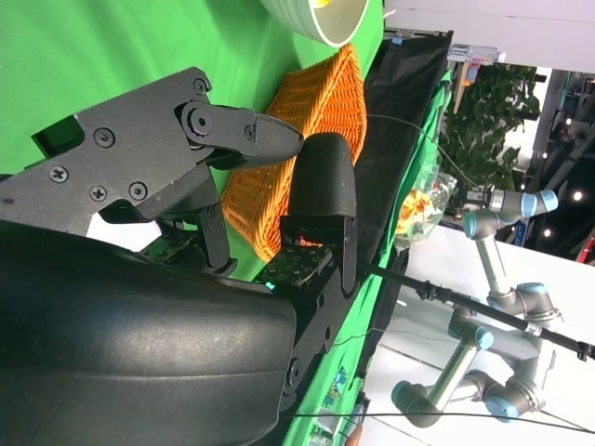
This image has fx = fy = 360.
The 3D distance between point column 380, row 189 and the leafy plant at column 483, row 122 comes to 10ft.
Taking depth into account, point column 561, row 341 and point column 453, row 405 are 3ft apart.
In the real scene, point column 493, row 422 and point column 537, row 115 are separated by 10ft, point to point.
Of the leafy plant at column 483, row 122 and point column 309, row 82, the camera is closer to point column 309, row 82.
